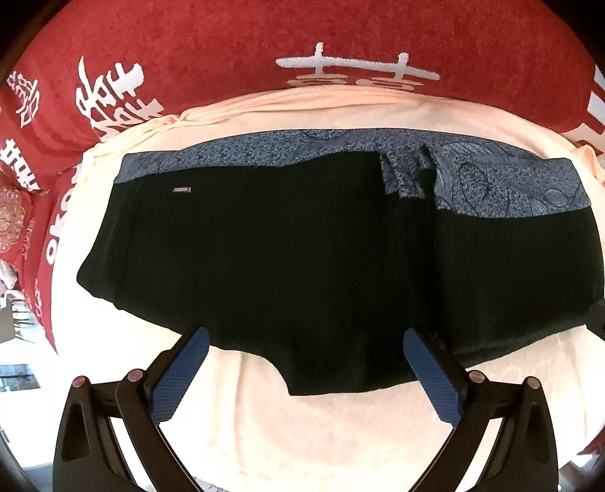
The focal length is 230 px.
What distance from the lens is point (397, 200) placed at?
13.9cm

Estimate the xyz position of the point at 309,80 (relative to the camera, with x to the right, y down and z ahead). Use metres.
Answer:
(0.007, -0.182, 0.188)

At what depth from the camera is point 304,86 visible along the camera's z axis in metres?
0.199

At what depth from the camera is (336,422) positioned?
0.137 m

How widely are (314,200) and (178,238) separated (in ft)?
0.389

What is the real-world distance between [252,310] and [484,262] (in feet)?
0.481

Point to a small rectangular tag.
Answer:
(182, 189)

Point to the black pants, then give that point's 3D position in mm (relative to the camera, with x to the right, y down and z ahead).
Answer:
(287,265), at (-9, 4, 144)

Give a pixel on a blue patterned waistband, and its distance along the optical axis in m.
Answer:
(340, 148), 0.165 m

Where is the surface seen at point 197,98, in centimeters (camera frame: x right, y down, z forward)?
(-13.0, -19.7, 21.7)

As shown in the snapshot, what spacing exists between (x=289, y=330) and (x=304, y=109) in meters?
0.217

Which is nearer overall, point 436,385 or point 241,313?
point 436,385

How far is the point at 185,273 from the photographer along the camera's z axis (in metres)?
0.168

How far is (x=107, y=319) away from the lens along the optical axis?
0.205 metres

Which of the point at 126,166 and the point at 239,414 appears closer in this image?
the point at 239,414

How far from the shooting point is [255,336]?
14.0 centimetres

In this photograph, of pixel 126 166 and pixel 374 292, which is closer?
pixel 374 292

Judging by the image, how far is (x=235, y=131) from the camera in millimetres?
228

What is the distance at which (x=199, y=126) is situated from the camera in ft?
0.793

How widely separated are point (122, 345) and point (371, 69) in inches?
15.31
